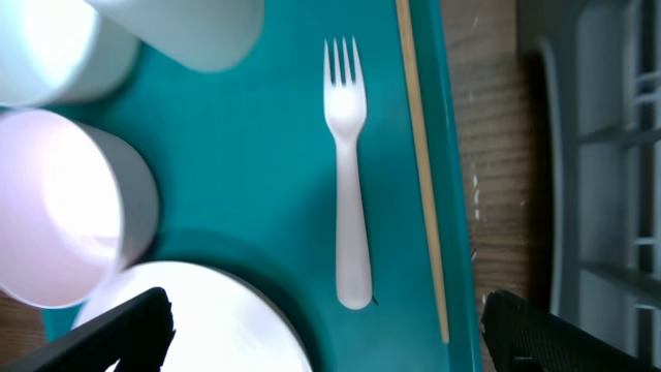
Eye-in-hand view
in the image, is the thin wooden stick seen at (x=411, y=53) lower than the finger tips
no

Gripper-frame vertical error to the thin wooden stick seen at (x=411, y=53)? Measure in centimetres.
6.0 centimetres up

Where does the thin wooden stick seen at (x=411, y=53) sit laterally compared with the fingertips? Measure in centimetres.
4.8 centimetres right

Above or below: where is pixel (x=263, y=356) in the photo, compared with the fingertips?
below

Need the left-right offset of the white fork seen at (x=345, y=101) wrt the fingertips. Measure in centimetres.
1.0 centimetres right

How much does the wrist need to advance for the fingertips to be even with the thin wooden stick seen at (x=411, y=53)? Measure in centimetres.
13.6 centimetres

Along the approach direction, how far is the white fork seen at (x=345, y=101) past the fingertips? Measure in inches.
5.2 inches

